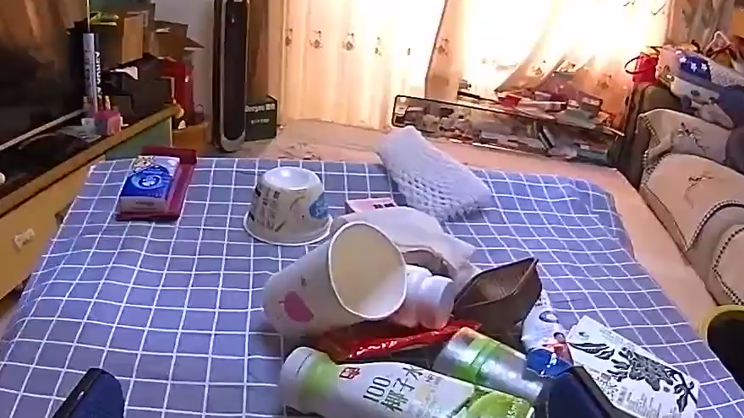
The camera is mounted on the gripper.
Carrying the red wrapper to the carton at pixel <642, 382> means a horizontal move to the right in the frame.
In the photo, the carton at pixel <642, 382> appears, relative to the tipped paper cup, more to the right.
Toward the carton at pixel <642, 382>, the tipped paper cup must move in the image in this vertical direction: down.
